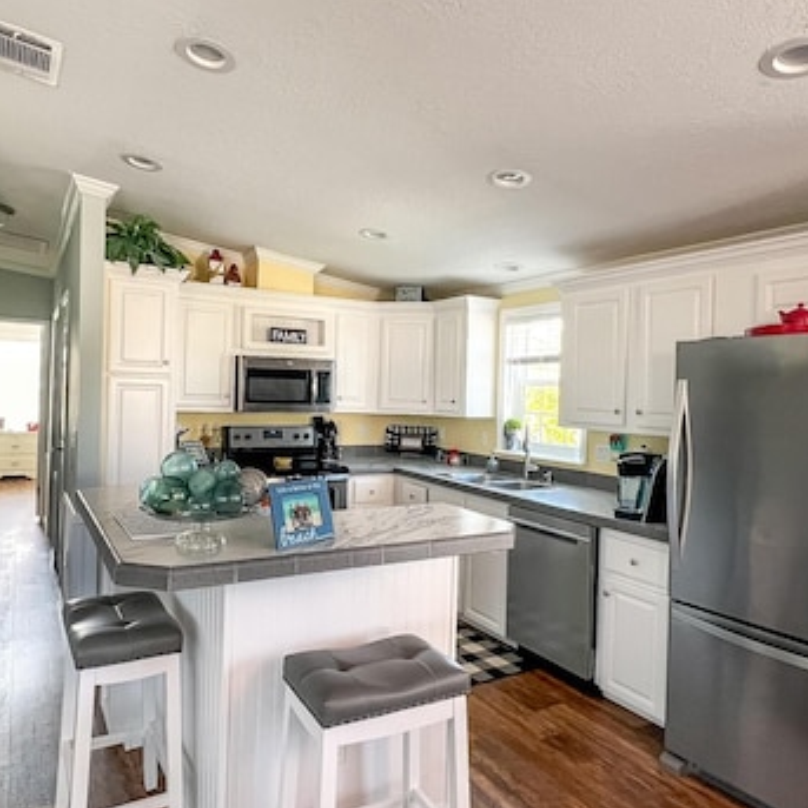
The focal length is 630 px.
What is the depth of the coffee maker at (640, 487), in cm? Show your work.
Edge pixels: (643, 451), (643, 522)
Actual size ≈ 33.7 cm
Size in the image = 522 − 451 = 71 px
Depth = focal length × actual size / size in the image = 630 × 33.7 / 71 = 299.0 cm
